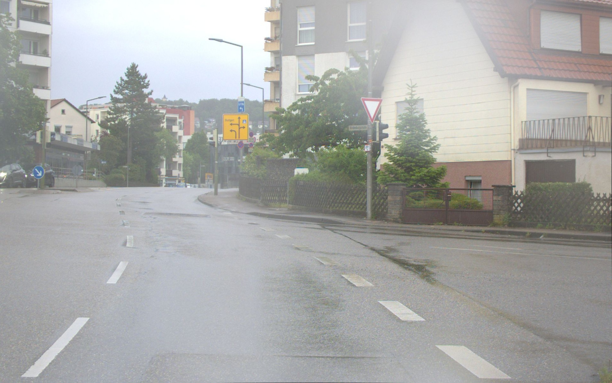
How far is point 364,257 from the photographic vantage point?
1855 centimetres

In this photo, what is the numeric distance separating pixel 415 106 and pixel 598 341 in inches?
1093

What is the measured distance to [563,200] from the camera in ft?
93.8

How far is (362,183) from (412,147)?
4.38m

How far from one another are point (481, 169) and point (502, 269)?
696 inches

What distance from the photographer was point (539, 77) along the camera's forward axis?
32.7 m

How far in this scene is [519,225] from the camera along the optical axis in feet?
94.3

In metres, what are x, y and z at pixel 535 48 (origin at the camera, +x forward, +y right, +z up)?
(33.50, 7.10, 4.22)

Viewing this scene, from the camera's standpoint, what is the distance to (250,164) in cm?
5365

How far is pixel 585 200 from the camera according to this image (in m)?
27.5

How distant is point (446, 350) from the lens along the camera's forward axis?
31.2 ft

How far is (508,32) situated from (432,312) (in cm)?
2288

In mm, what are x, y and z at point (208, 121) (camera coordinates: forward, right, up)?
(62360, -5448, 3731)

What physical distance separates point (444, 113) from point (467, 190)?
2.86 meters

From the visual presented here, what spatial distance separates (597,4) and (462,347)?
27024mm

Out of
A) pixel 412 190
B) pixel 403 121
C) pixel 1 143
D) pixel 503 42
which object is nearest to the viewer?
pixel 412 190

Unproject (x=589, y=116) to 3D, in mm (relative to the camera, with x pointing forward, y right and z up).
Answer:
(33678, 8809, 2195)

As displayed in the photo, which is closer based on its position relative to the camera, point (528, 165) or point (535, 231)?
point (535, 231)

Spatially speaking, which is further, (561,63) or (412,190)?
(561,63)

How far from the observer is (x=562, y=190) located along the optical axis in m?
28.9

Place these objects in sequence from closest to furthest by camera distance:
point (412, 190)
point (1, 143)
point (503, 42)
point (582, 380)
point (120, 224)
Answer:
point (582, 380), point (120, 224), point (412, 190), point (503, 42), point (1, 143)

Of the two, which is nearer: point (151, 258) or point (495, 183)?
point (151, 258)

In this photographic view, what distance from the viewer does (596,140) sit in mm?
33744
